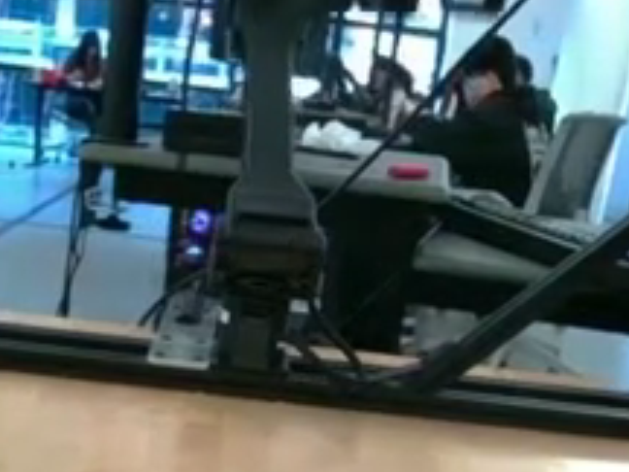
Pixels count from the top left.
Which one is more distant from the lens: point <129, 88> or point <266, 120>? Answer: point <129, 88>
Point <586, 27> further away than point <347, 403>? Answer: yes
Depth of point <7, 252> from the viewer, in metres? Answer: 3.94
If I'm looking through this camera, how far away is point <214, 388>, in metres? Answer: 0.76
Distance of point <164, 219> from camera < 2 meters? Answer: yes
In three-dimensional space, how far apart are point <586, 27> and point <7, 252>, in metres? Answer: 2.75
